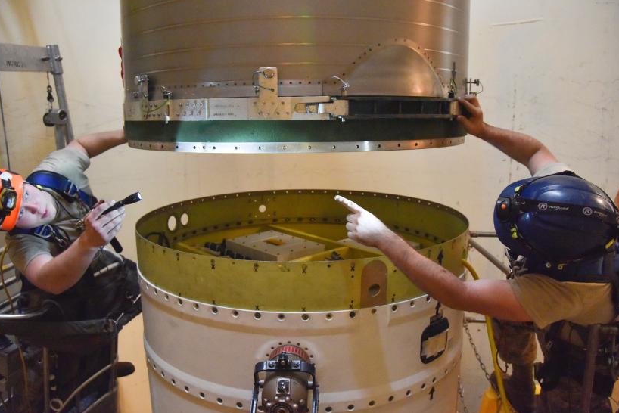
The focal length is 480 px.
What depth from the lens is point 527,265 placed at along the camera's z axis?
174 centimetres

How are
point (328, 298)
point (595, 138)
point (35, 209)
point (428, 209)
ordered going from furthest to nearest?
1. point (595, 138)
2. point (428, 209)
3. point (35, 209)
4. point (328, 298)

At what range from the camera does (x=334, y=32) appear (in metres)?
1.57

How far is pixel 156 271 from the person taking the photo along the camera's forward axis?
1.76m

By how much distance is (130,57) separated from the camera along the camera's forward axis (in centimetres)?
188

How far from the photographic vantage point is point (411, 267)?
1.53 metres

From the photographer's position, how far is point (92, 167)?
3.30 m

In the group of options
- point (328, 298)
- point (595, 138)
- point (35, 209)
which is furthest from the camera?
point (595, 138)

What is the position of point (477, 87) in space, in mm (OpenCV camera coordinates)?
(1154, -822, 3352)

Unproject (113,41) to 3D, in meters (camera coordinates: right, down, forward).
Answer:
(-1.35, -1.14, 3.28)

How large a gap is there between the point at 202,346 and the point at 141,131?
2.90ft

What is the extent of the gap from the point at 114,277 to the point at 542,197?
1.98 m

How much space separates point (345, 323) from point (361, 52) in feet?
2.97

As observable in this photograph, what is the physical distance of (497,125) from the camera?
342cm

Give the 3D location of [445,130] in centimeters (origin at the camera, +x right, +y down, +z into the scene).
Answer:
(53, -30, 191)

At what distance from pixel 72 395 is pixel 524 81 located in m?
3.34

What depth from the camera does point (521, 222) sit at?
1.53 meters

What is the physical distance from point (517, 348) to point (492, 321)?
0.55 ft

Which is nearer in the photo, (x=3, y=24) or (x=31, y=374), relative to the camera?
(x=31, y=374)

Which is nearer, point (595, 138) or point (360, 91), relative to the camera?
point (360, 91)

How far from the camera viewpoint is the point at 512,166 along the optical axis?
348 centimetres

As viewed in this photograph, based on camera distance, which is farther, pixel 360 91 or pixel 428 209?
pixel 428 209

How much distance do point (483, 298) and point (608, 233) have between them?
412 millimetres
